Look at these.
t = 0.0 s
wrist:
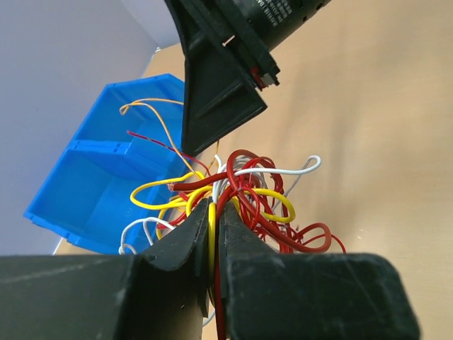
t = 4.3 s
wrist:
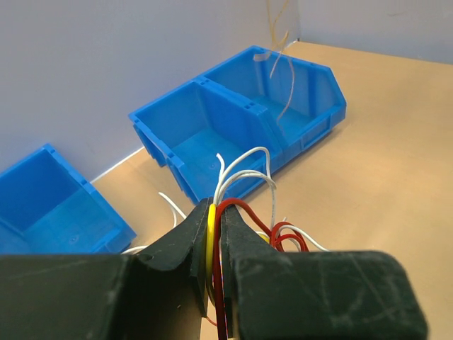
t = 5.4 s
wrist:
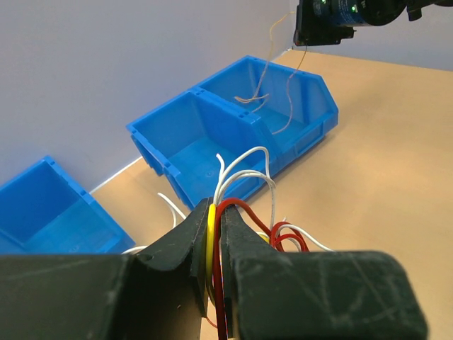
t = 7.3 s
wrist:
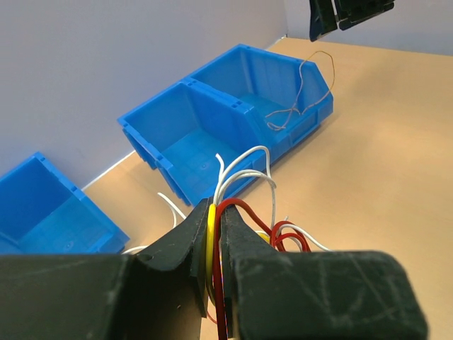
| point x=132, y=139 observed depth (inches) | 19.6 |
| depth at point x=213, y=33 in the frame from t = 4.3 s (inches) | 24.4 |
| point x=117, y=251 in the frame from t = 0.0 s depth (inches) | 15.2 |
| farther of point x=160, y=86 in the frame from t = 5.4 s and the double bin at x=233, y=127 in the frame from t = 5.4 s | point x=160, y=86 in the frame from t = 5.4 s |
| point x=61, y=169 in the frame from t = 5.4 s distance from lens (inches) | 18.2 |
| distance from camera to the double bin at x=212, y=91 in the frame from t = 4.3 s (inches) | 19.3 |
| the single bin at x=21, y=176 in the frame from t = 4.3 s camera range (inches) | 18.7 |
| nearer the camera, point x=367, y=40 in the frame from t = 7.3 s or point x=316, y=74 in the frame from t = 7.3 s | point x=316, y=74 in the frame from t = 7.3 s |
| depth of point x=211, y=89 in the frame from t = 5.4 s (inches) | 22.9 |
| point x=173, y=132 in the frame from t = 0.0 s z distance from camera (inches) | 22.5 |
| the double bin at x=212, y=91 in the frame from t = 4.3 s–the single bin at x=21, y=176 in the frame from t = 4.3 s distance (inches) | 14.3 |
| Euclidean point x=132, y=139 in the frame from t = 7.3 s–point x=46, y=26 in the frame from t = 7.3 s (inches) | 8.4 |
